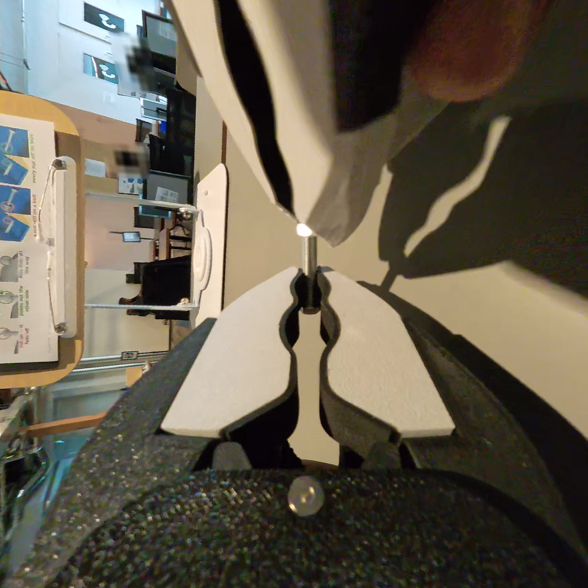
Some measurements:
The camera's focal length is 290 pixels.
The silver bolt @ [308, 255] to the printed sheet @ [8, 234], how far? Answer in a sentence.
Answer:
The distance of the silver bolt @ [308, 255] from the printed sheet @ [8, 234] is about 40.8 centimetres.
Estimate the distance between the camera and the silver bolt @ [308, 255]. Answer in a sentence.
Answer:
The camera sees the silver bolt @ [308, 255] at a depth of 12.3 centimetres.
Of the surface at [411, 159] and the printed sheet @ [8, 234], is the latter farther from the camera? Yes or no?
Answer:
yes
